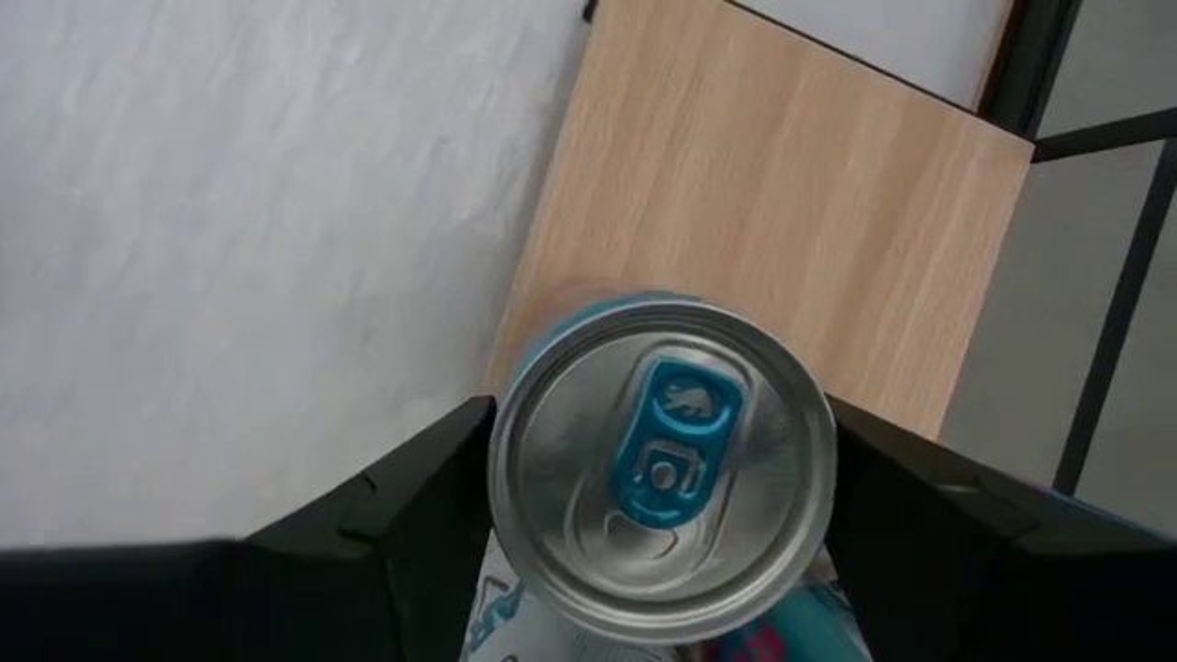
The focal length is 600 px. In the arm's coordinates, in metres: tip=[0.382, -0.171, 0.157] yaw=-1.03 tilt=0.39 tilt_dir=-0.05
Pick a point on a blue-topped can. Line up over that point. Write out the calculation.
Blue-topped can: pixel (664, 467)
Going straight down, the gripper lands at: (644, 432)
Error right in the image ≈ -0.003 m
Error up in the image ≈ -0.002 m
Image right, in the arm's axes = (cos(yaw), sin(yaw)) = (cos(-1.03), sin(-1.03)) = (0.515, -0.857)
Image up, in the arm's axes = (-sin(yaw), cos(yaw)) = (0.857, 0.515)
Move = error right × image right + error up × image up = -0.003 × (0.515, -0.857) + (-0.002) × (0.857, 0.515) = (-0.003, 0.002) m
New position = tip + move = (0.382, -0.171) + (-0.003, 0.002) = (0.379, -0.169) m
Length of the move = √((-0.003)² + 0.002²) = 0.004 m
Already lined up (within 0.02 m)? 0.004 < 0.02, so yes
